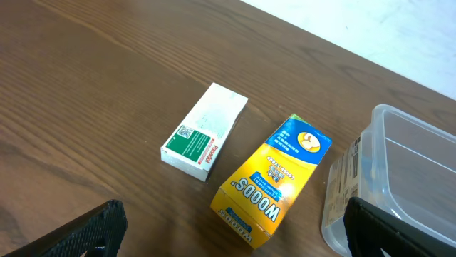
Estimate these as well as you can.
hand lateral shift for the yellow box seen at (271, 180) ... 3.8 centimeters to the right
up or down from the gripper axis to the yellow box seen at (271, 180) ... down
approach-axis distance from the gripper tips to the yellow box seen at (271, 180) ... 9.7 centimeters
